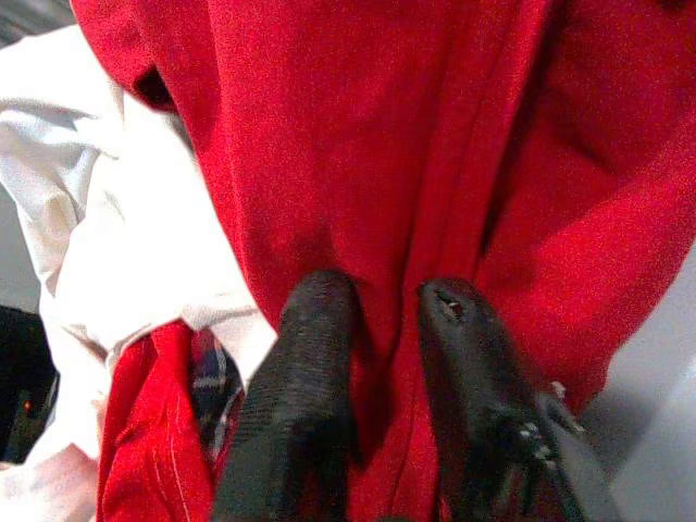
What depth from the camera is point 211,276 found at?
5.79 inches

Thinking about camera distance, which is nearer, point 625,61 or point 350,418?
point 350,418

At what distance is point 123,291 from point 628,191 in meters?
0.169

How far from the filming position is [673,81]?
8.8 centimetres

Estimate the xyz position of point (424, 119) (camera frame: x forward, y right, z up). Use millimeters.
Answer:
(93, 15, 30)

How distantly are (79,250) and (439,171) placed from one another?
17.3 centimetres

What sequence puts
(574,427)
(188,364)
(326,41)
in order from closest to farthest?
(574,427), (326,41), (188,364)

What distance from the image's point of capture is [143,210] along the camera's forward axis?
0.160m

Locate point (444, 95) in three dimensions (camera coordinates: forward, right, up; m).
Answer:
(0.091, 0.019, 0.035)

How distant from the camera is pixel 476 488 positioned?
62mm

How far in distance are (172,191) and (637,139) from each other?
0.449ft

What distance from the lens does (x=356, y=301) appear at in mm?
98

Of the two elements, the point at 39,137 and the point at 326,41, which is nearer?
the point at 326,41

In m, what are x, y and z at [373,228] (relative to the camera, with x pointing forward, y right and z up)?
(0.097, 0.005, 0.007)

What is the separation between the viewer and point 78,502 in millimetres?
194

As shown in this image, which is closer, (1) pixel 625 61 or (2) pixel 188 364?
(1) pixel 625 61

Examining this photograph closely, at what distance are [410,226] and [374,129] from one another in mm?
23

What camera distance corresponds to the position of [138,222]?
163mm

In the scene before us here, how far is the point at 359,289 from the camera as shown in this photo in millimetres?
101

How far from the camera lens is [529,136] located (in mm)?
99

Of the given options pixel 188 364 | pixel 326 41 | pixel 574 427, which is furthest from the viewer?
pixel 188 364

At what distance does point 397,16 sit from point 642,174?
0.061 m
